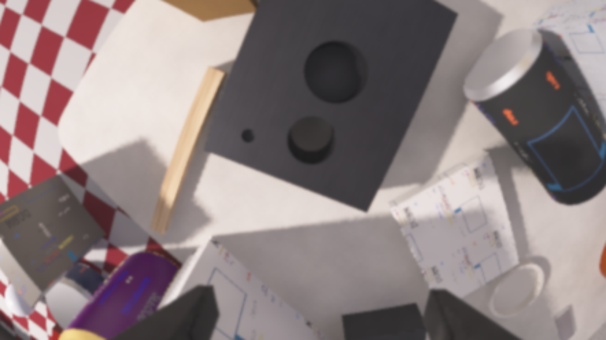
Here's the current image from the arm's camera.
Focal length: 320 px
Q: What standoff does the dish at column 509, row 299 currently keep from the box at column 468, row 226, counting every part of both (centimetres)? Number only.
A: 0.6
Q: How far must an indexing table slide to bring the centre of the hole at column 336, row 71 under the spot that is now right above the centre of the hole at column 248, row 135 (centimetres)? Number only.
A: 6.0
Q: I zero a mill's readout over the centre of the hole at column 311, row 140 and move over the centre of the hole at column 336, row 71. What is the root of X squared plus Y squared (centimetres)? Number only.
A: 4.1
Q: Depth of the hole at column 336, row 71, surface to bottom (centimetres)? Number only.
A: 2.3
